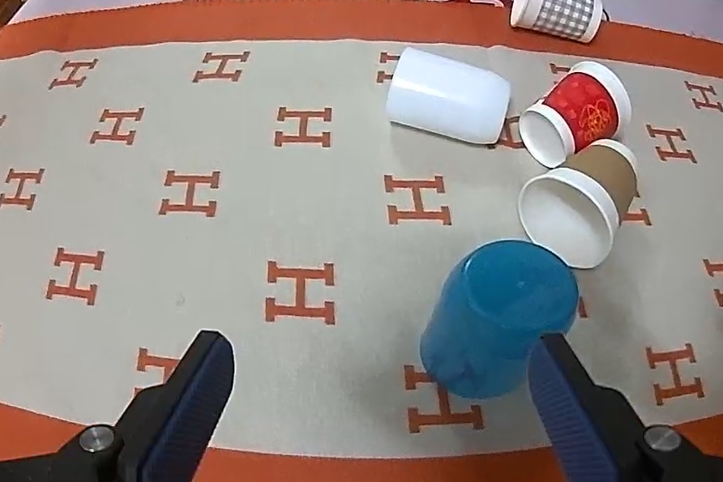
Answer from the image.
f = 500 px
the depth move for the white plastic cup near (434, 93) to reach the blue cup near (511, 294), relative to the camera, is closer
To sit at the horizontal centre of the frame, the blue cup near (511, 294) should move left.
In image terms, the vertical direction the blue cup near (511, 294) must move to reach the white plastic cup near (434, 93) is up.
